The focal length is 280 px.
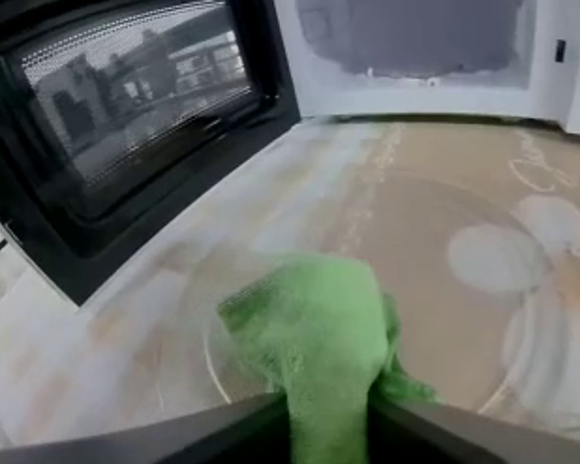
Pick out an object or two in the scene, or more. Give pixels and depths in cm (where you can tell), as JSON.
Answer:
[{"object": "green cloth", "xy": [316, 333], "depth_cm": 9.9}, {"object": "white microwave", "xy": [477, 4]}]

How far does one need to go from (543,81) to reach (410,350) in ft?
1.070

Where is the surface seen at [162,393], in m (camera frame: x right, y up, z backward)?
(-0.074, -0.088, -0.141)

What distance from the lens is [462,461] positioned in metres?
0.047

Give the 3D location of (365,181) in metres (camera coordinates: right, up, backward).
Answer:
(0.068, 0.047, -0.253)

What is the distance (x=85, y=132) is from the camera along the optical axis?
197 mm

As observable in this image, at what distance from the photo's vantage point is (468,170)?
229 millimetres

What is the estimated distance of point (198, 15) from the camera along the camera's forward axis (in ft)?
0.816

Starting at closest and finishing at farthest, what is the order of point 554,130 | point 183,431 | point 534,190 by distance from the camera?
point 183,431
point 534,190
point 554,130

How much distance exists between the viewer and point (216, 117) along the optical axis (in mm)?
297

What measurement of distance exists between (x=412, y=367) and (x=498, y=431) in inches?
2.41

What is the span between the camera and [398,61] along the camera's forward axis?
16.99 inches

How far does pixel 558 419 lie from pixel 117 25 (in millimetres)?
375

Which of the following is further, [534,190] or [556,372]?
[534,190]

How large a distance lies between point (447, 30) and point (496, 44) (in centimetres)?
8.4

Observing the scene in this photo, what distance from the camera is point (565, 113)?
21.1 centimetres

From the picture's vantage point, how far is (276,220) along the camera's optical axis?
0.237 meters

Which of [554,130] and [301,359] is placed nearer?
[301,359]
